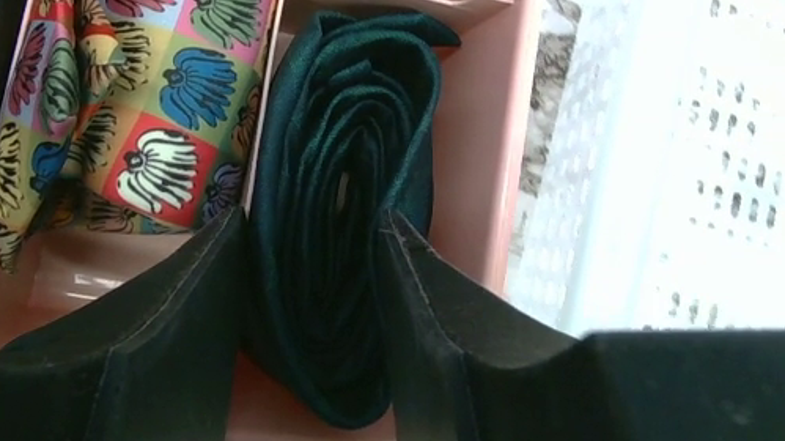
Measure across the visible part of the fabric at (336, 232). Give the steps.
True size ≈ 9.8 cm
Edge pixels: (309, 406), (371, 17)
Size in pixels = √((371 − 309)² + (406 − 17)²) = 394 px
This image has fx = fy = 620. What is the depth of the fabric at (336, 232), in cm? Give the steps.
Depth = focal length × true size / size in pixels = 620 × 9.8 / 394 = 15.4 cm
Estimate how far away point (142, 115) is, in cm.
14.1
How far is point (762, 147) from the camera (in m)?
0.271
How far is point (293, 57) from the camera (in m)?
0.154
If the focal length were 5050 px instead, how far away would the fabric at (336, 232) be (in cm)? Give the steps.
Depth = focal length × true size / size in pixels = 5050 × 9.8 / 394 = 125.6 cm
